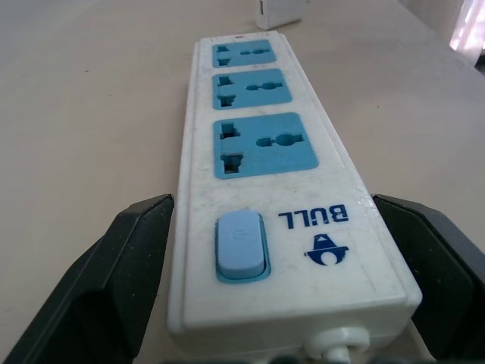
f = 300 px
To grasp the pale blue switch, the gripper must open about 11 millimeters.
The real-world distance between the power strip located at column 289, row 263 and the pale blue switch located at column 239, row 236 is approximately 13 millimeters.
